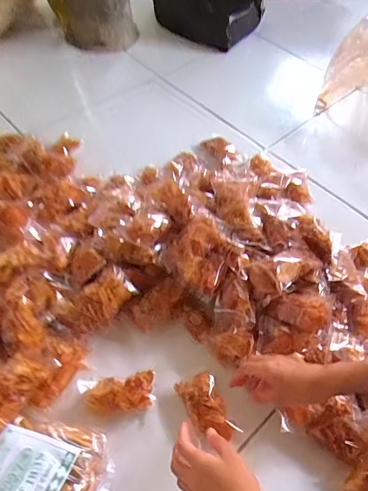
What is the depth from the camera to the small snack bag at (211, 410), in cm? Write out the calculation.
Edge pixels: (195, 374), (229, 441)
True span across the line of sight ≈ 10.5 cm
Apparent span = √((229 - 195)² + (441 - 374)²) = 75 px
Focal length ≈ 380 px
Depth = focal length · true span / apparent span = 380 · 10.5 / 75 = 53.2 cm
